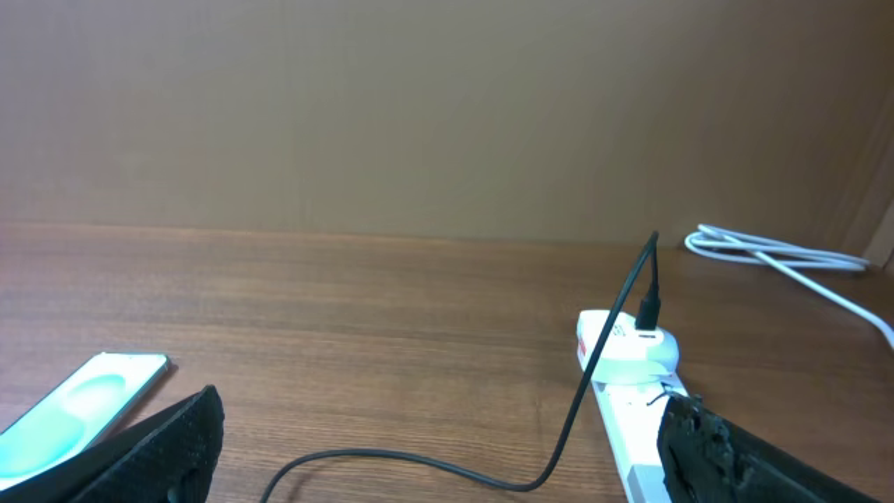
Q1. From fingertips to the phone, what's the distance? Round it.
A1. 36 cm

